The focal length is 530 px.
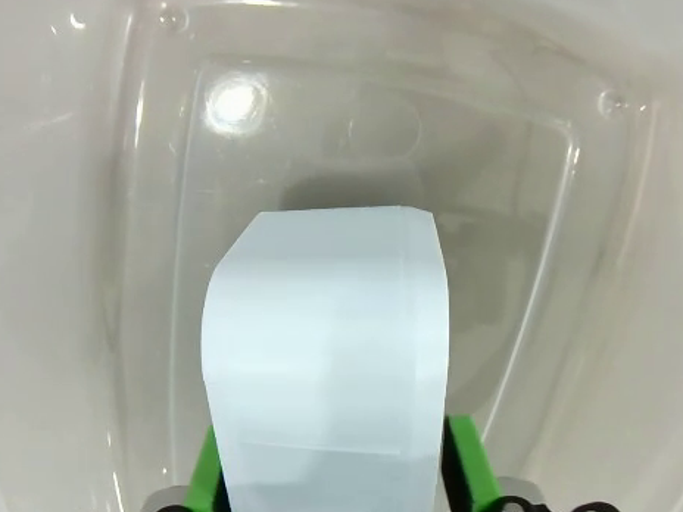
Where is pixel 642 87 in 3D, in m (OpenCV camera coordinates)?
(0.089, -0.051, 0.137)

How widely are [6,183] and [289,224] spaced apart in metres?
0.12

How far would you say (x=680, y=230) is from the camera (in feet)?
0.49

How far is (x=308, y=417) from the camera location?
99mm

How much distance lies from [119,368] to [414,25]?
0.15 m

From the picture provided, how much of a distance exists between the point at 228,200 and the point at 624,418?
0.16 metres

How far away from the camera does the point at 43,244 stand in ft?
0.56

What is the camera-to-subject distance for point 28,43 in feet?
0.48

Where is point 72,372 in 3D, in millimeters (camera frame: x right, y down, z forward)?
(-106, 45, 190)

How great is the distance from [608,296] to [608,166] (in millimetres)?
43

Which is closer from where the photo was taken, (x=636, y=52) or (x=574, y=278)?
(x=636, y=52)

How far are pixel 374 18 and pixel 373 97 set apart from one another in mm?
23

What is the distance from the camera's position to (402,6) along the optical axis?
138 mm

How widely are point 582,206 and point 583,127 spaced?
2.5cm

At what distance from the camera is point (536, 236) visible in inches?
6.28

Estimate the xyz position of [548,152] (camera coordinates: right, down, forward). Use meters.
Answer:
(0.062, -0.032, 0.151)

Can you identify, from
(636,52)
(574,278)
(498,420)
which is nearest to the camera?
(636,52)

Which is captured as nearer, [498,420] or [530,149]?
[530,149]

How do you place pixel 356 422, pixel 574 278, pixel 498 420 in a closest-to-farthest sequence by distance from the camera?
pixel 356 422 → pixel 574 278 → pixel 498 420

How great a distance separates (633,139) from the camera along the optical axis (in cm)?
14.5

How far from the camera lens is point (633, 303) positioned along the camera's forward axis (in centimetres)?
16.1

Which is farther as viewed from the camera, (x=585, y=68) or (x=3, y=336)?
(x=3, y=336)

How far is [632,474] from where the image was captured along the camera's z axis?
0.19m
